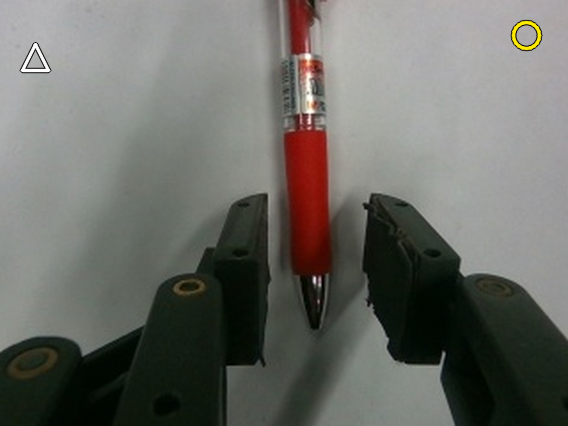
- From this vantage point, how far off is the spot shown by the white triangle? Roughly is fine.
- 111 mm or so.
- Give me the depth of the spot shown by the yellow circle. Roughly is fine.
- 109 mm, roughly.
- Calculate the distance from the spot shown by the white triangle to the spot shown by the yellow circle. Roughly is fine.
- Approximately 142 mm.
